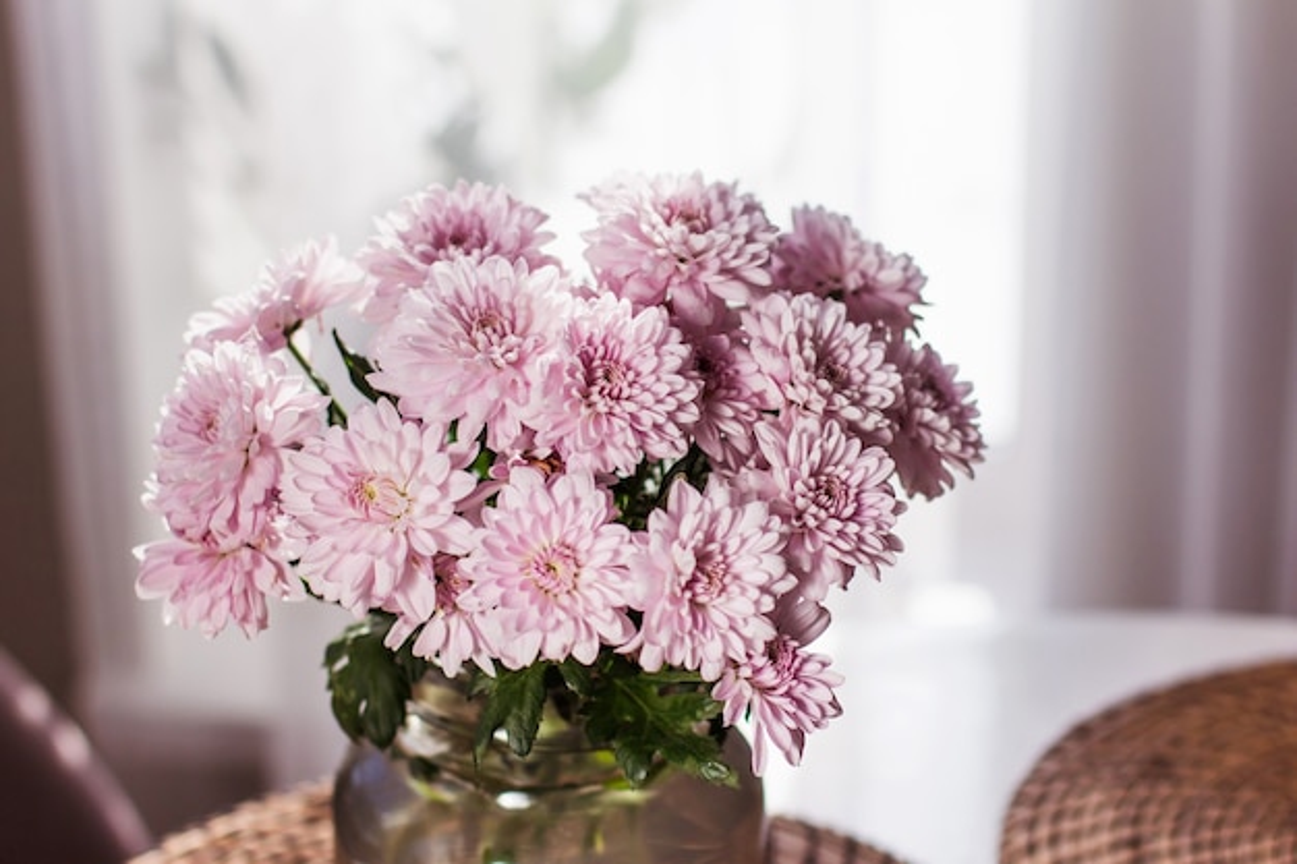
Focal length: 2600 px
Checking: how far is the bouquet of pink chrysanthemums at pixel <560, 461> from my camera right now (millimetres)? 787
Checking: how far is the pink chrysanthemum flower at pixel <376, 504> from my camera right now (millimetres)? 769
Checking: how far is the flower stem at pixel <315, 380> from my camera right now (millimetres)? 831
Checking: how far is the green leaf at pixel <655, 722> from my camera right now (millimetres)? 822
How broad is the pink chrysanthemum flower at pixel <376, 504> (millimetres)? 60
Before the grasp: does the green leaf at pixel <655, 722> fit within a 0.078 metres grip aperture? yep
